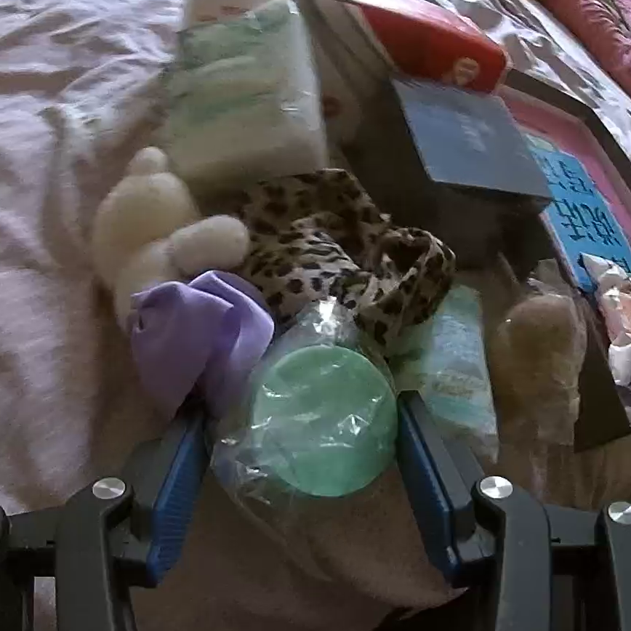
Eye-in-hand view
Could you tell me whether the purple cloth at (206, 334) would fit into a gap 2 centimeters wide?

No

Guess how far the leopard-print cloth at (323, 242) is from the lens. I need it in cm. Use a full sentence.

The leopard-print cloth at (323, 242) sits 13.4 centimeters from the camera.

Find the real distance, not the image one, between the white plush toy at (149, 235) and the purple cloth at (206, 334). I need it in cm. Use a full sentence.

The 3D distance between the white plush toy at (149, 235) and the purple cloth at (206, 334) comes to 3.9 centimeters.

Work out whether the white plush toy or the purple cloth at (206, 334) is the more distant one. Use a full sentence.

In this photo, of the white plush toy and the purple cloth at (206, 334), the more distant one is the white plush toy.

